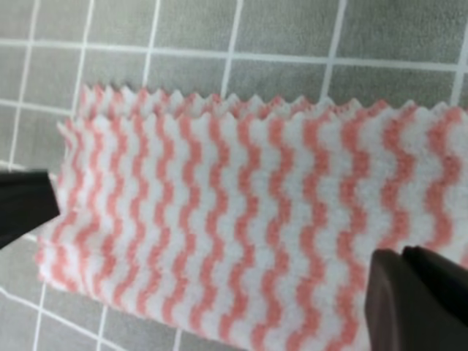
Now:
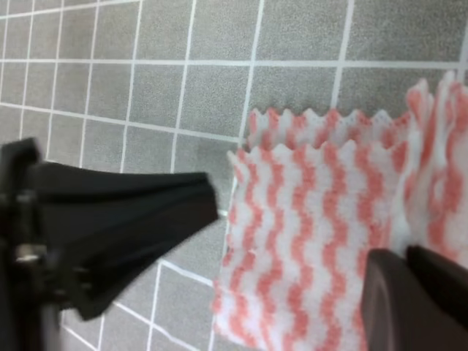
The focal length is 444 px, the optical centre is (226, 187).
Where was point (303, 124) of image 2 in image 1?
[120, 99]
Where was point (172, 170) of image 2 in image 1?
[14, 142]
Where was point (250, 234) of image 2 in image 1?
[74, 194]
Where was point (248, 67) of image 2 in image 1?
[81, 49]
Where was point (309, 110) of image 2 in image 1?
[125, 87]
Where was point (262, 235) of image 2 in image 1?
[86, 195]
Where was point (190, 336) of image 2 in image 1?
[24, 291]
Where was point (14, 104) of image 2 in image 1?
out of view
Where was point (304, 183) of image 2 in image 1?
[119, 149]
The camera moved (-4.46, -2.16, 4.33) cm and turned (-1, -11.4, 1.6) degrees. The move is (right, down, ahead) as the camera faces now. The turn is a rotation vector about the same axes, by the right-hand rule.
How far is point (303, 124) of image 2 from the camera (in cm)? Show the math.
Match in image 1: (120, 99)
Lens distortion: small
With the camera's turn undone = (120, 99) rotated by (1, 11.4, -1.6) degrees = (208, 95)
Disparity in x = 208 - 303 = -95 px
Pixels from centre = 208 - 226 = -18 px
Depth = (focal length × move right - pixels from centre × move ahead) / disparity = (444 × (-4.46) - (-18) × 4.33) / (-95) = (-1980.24 - (-77.94)) / (-95) = -1902.3 / (-95) = 20.0 cm
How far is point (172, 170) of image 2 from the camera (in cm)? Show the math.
Match in image 1: (14, 142)
Lens distortion: small
With the camera's turn undone = (14, 142) rotated by (1, 11.4, -1.6) degrees = (113, 142)
Disparity in x = 113 - 172 = -59 px
Pixels from centre = 113 - 226 = -113 px
Depth = (focal length × move right - pixels from centre × move ahead) / disparity = (444 × (-4.46) - (-113) × 4.33) / (-59) = (-1980.24 - (-489.29)) / (-59) = -1490.95 / (-59) = 25.3 cm
